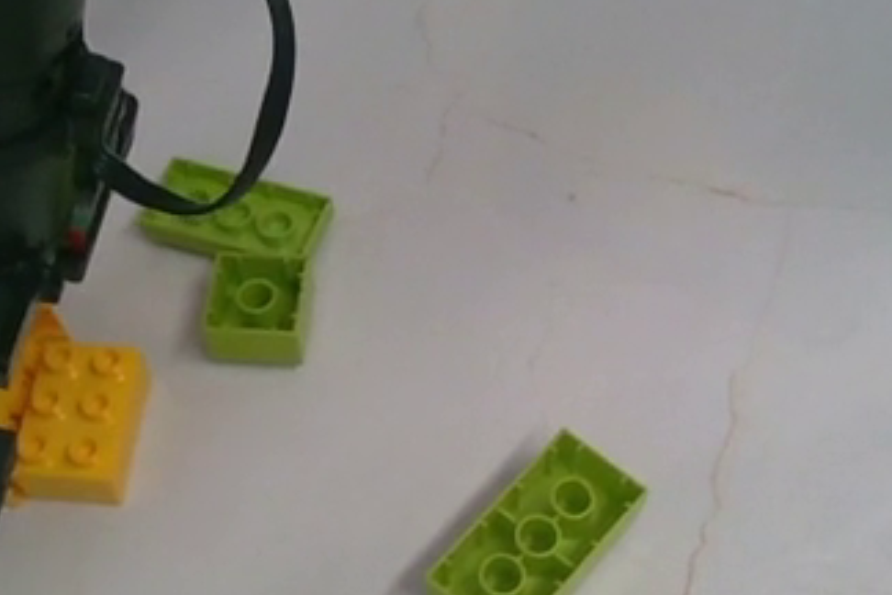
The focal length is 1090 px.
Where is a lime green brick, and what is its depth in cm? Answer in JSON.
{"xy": [538, 541], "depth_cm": 31.6}
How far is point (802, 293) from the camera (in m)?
0.373
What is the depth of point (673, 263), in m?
0.382
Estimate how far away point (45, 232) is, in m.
0.249
